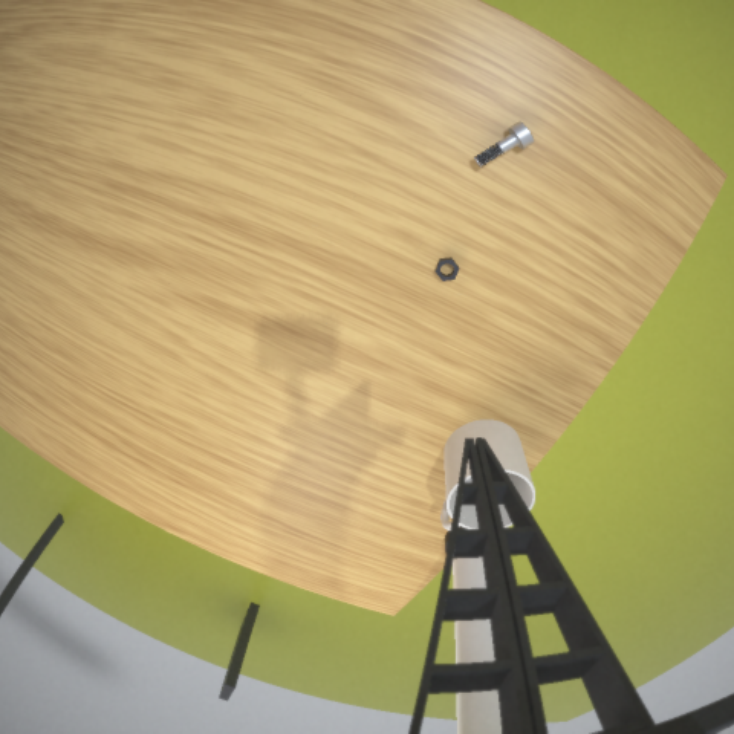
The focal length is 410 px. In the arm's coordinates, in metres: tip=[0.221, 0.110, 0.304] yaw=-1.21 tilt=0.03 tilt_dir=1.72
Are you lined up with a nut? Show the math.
Nut: pixel (447, 276)
Going straight down, the gripper lands at: (441, 258)
Offset right in the picture: about 0.005 m
Offset up in the picture: about -0.016 m
Picture right, in the arm's axes = (cos(yaw), sin(yaw)) = (cos(-1.21), sin(-1.21)) = (0.353, -0.936)
Picture up, in the arm's axes = (-sin(yaw), cos(yaw)) = (0.936, 0.353)
Move = offset right * picture right + offset up * picture up = 0.005 * (0.353, -0.936) + (-0.016) * (0.936, 0.353) = (-0.013, -0.010) m
Goal = tip + move = (0.221, 0.110) + (-0.013, -0.010) = (0.208, 0.100) m
Distance to move = sqrt((-0.013)^2 + (-0.010)^2) = 0.016 m
Lined up (within 0.02 m)? 0.016 < 0.02, so yes
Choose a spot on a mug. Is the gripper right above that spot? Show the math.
Mug: pixel (506, 454)
Going straight down, the gripper lands at: (441, 258)
Offset right in the picture: about 0.072 m
Offset up in the picture: about -0.179 m
Picture right, in the arm's axes = (cos(yaw), sin(yaw)) = (cos(-1.21), sin(-1.21)) = (0.353, -0.936)
Picture up, in the arm's axes = (-sin(yaw), cos(yaw)) = (0.936, 0.353)
Move = offset right * picture right + offset up * picture up = 0.072 * (0.353, -0.936) + (-0.179) * (0.936, 0.353) = (-0.142, -0.131) m
Goal = tip + move = (0.221, 0.110) + (-0.142, -0.131) = (0.079, -0.021) m
Distance to move = sqrt((-0.142)^2 + (-0.131)^2) = 0.193 m
Lined up (within 0.02 m)? 0.193 >= 0.02, so no
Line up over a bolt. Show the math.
Bolt: pixel (506, 144)
Going straight down, the gripper lands at: (441, 258)
Offset right in the picture: about 0.051 m
Offset up in the picture: about 0.106 m
Picture right, in the arm's axes = (cos(yaw), sin(yaw)) = (cos(-1.21), sin(-1.21)) = (0.353, -0.936)
Picture up, in the arm's axes = (-sin(yaw), cos(yaw)) = (0.936, 0.353)
Move = offset right * picture right + offset up * picture up = 0.051 * (0.353, -0.936) + 0.106 * (0.936, 0.353) = (0.117, -0.010) m
Goal = tip + move = (0.221, 0.110) + (0.117, -0.010) = (0.338, 0.100) m
Distance to move = sqrt(0.117^2 + (-0.010)^2) = 0.117 m
Lined up already (within 0.02 m)? 0.117 >= 0.02, so no
